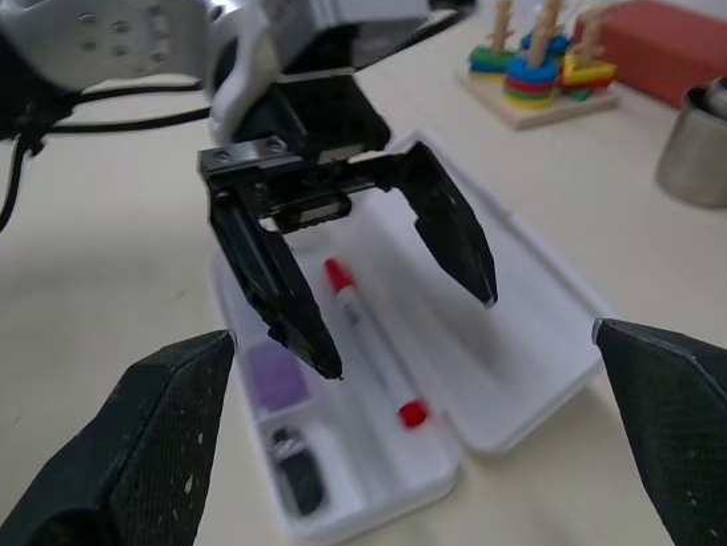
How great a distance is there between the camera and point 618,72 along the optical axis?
576 mm

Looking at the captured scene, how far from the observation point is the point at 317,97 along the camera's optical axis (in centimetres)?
20.2

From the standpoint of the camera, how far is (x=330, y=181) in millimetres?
221

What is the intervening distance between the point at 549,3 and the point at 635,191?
0.230m

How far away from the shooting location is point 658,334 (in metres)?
0.087

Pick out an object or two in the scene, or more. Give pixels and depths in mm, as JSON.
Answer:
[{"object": "white pencil case", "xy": [519, 349], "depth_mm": 246}, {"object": "red marker", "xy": [370, 341], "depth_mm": 301}, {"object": "lilac highlighter", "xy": [273, 373], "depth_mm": 290}]

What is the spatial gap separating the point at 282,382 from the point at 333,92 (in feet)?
0.514

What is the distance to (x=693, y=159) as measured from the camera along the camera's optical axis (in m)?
0.401

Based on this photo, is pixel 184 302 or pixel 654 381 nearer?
pixel 654 381

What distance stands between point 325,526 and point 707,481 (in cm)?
19.6

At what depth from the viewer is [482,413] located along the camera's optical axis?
25.1 cm

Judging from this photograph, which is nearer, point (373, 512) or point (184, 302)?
point (373, 512)

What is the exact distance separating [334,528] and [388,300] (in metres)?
0.132

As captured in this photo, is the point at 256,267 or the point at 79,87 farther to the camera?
the point at 79,87

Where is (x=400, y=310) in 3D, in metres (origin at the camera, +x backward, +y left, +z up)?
(-0.307, -0.022, -0.022)

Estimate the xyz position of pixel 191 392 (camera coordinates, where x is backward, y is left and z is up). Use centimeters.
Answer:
(-8.0, 2.6, -1.8)

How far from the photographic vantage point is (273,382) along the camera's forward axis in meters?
0.286

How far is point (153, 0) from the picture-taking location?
22.3 cm
